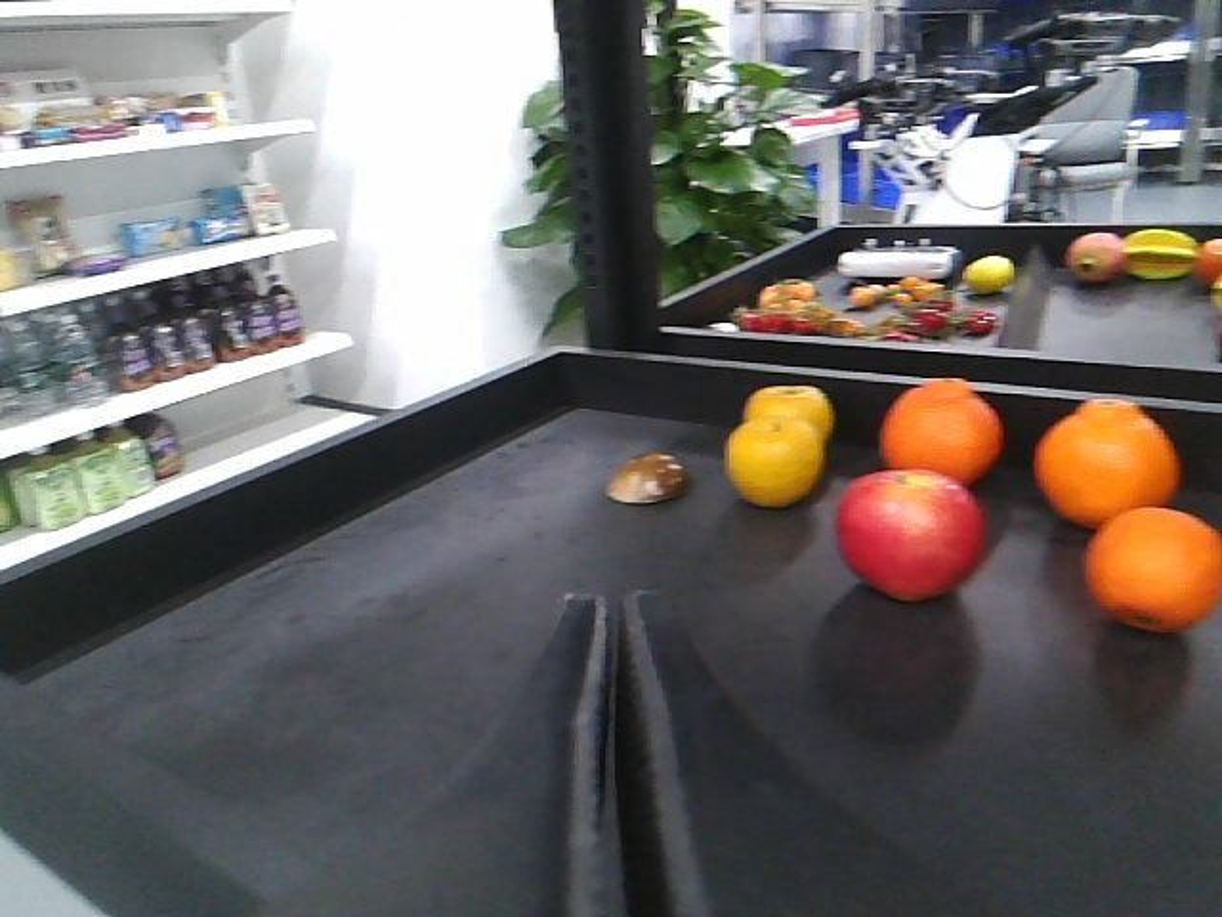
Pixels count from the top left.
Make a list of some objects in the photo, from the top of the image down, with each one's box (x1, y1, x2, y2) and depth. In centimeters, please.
1. white shelf: [0, 118, 315, 170]; 251.1 cm
2. white shelf: [0, 229, 336, 317]; 213.6 cm
3. yellow fruit: [1125, 229, 1199, 279]; 139.4 cm
4. red apple: [1065, 231, 1127, 283]; 139.3 cm
5. yellow fruit: [962, 256, 1016, 294]; 141.7 cm
6. clear water bottle: [50, 313, 109, 407]; 229.9 cm
7. orange fruit: [880, 378, 1004, 485]; 79.0 cm
8. yellow fruit: [743, 386, 834, 439]; 88.2 cm
9. orange fruit: [1035, 399, 1180, 527]; 69.6 cm
10. orange fruit: [724, 416, 825, 508]; 79.5 cm
11. brown mushroom: [605, 451, 689, 504]; 86.7 cm
12. red apple: [836, 470, 987, 602]; 62.2 cm
13. orange fruit: [1085, 506, 1222, 632]; 57.2 cm

